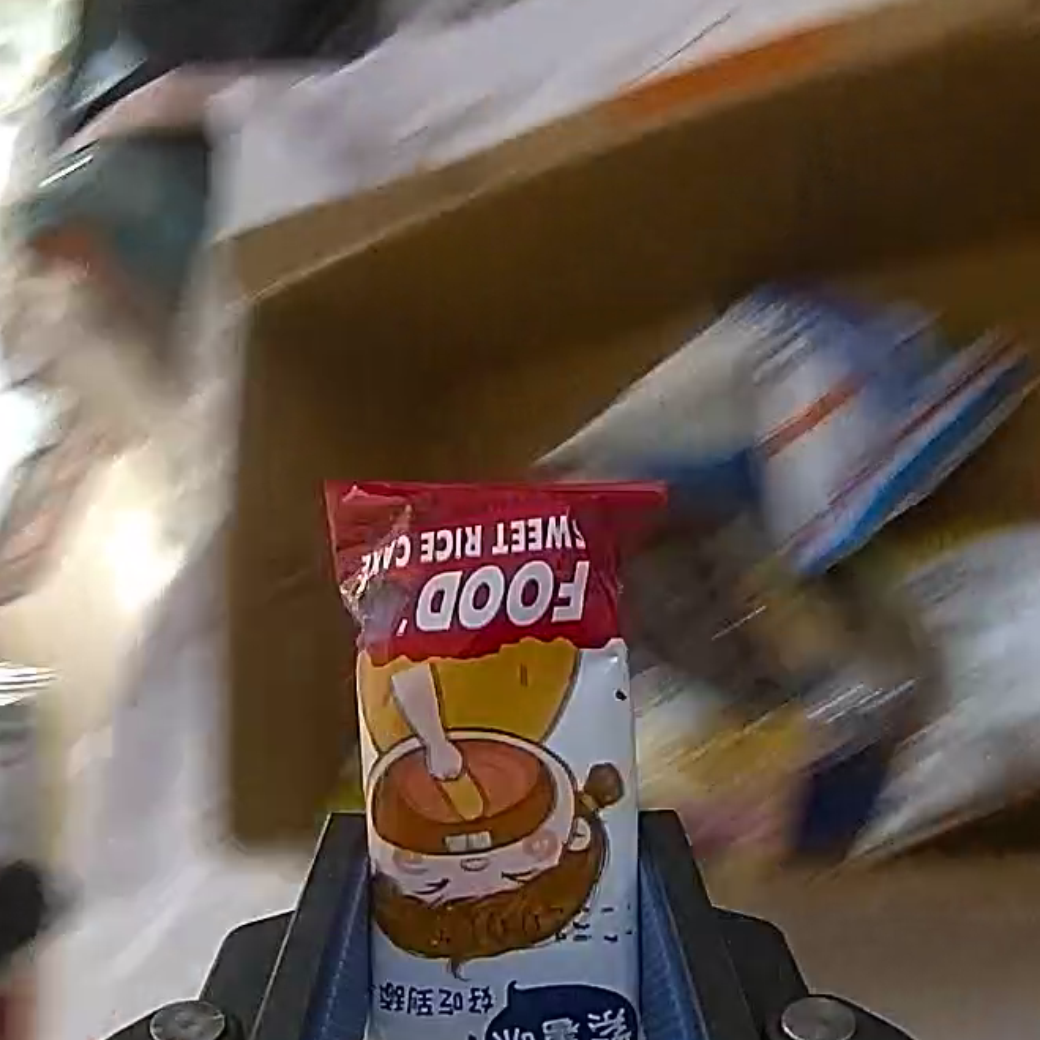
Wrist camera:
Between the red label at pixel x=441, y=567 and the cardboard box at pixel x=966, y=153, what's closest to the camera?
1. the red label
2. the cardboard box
1. the red label

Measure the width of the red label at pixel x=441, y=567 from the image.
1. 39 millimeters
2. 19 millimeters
2. 19 millimeters

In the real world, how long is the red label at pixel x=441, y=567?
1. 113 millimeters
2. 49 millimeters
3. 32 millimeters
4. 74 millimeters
3. 32 millimeters

